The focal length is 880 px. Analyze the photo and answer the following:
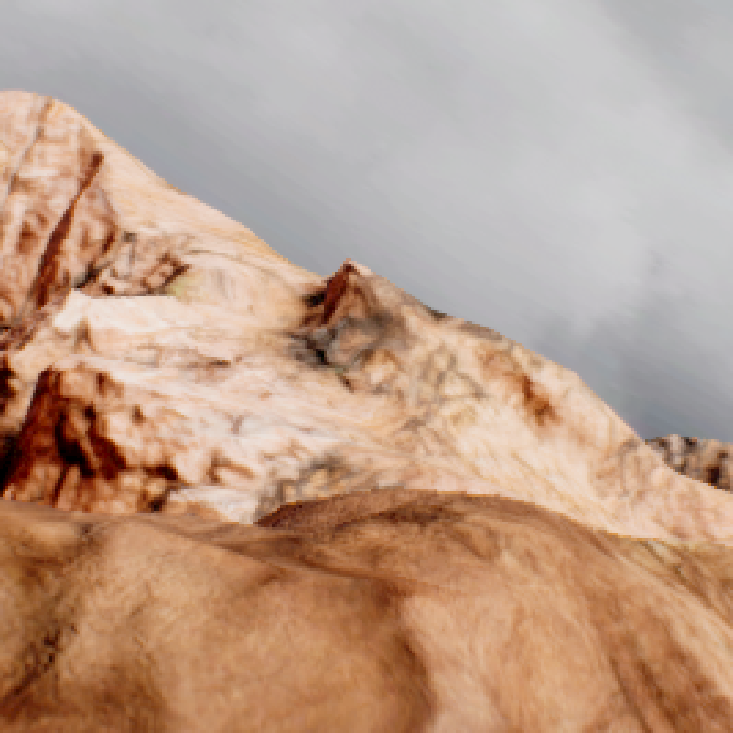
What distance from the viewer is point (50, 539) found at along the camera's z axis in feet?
17.2

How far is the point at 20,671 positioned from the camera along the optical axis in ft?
13.2

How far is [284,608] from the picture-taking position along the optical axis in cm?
495

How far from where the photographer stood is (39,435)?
27.8 m

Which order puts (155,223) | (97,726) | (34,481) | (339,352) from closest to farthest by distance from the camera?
(97,726) < (34,481) < (339,352) < (155,223)

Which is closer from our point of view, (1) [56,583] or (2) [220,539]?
(1) [56,583]

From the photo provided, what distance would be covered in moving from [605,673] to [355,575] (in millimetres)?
1948

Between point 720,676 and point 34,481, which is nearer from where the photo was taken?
point 720,676

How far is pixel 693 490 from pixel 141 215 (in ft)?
93.3

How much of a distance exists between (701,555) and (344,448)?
54.5 ft

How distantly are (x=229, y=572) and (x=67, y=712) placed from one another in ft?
4.46

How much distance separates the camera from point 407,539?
6.90 m

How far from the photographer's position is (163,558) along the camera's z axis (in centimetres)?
523

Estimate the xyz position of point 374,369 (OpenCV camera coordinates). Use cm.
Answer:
(34, -8, 3619)

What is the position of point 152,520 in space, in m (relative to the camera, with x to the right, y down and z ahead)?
(-1.65, 1.14, 7.05)

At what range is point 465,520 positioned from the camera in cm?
748

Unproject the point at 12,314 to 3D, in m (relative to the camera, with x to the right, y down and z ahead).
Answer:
(-17.11, -2.73, 42.69)

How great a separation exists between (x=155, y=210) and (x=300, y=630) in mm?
42120

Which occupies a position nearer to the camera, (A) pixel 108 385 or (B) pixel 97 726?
(B) pixel 97 726

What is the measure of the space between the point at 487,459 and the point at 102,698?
1172 inches

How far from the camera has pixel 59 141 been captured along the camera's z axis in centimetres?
4737

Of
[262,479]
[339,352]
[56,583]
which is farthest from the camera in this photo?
[339,352]

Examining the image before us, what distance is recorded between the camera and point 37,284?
140 ft
